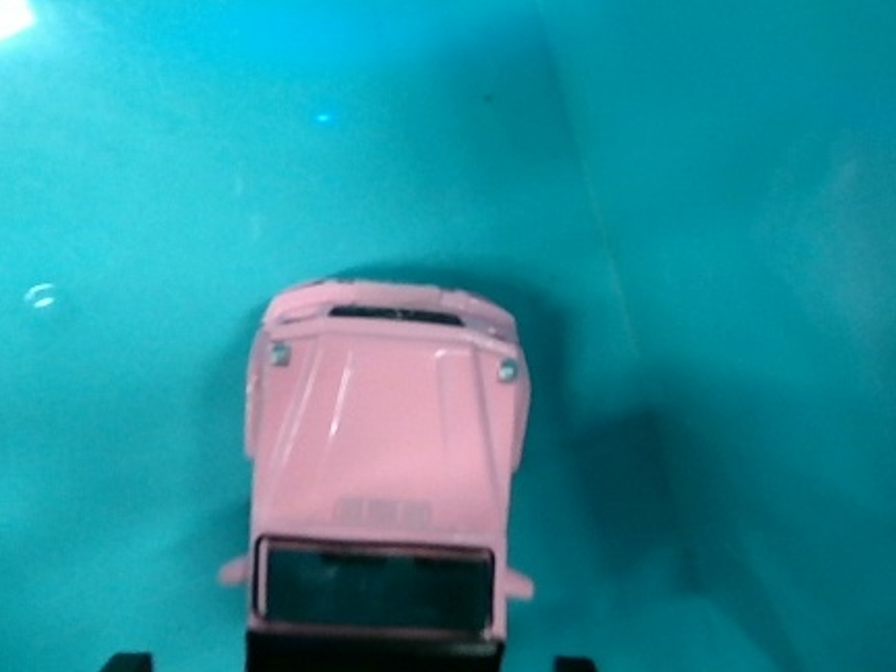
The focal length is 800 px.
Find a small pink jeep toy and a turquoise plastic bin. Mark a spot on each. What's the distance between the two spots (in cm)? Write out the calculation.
Small pink jeep toy: pixel (387, 389), depth: about 13.7 cm
Turquoise plastic bin: pixel (719, 133), depth: about 10.2 cm
Gap in the image plane: about 5.4 cm
Depth gap = 13.7 - 10.2 = 3.5 cm
Straight-line distance = sqrt(gap in the image plane^2 + depth gap^2) = sqrt(5.4^2 + 3.5^2) = 6.4 cm
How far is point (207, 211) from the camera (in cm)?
15.4
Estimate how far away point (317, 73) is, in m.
0.146
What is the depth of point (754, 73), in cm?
9.0
